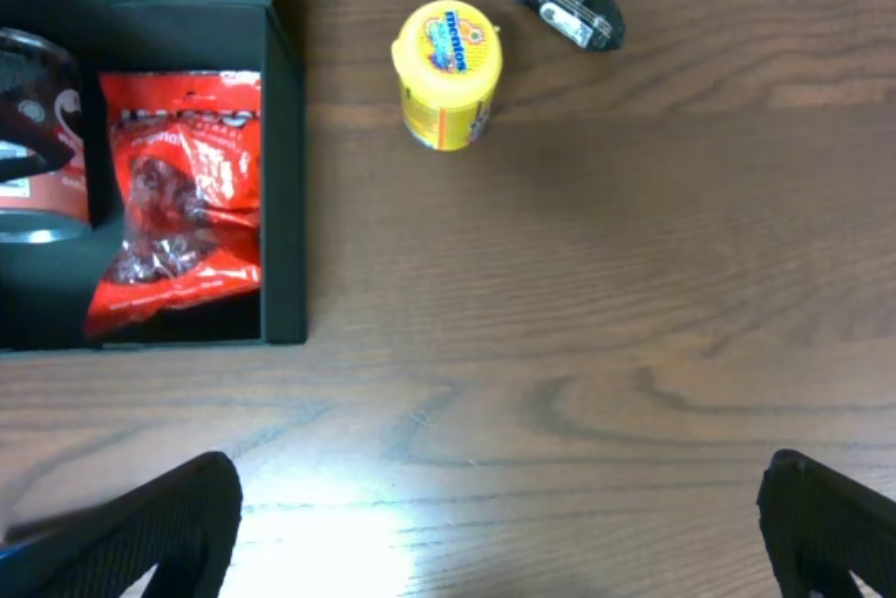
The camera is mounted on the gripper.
(1) Suppose the red snack bag at 186,125 gets flicked horizontally so it crosses the whole picture before leaving. Does it go right or left?
Solution: Right
(2) From which side should air be blown at the red snack bag at 186,125 to move it toward the photo's middle, right or left?
Solution: Left
